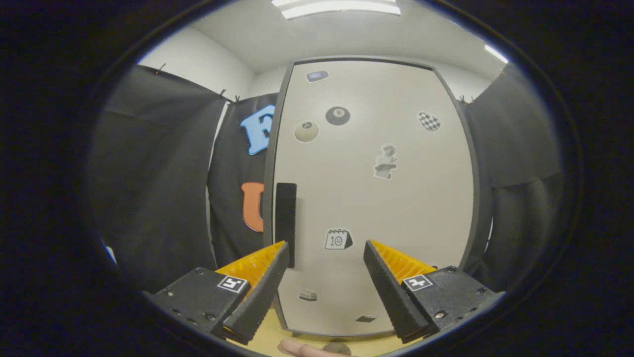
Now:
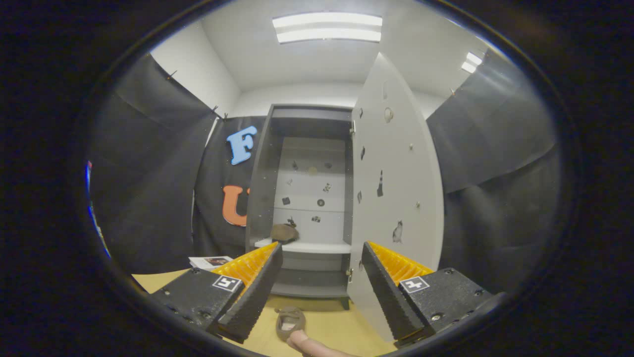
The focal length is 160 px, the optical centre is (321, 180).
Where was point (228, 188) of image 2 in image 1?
[247, 186]
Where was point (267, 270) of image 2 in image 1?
on the gripper
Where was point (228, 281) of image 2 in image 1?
on the gripper
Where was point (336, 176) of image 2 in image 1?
hidden
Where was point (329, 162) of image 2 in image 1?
hidden
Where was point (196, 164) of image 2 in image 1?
[208, 161]
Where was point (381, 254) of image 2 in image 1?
on the gripper
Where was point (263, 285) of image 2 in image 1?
on the gripper
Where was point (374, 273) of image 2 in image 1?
on the gripper
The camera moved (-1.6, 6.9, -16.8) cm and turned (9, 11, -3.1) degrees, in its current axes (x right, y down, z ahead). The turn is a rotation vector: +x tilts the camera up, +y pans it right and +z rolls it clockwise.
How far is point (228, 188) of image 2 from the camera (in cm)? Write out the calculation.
Same point in image 1: (247, 186)
Lens distortion: too large to triangulate
Estimated depth: about 99.2 cm
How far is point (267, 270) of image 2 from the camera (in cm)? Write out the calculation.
Same point in image 1: it moves with the camera, so can't triangulate
Estimated depth: about 9.2 cm
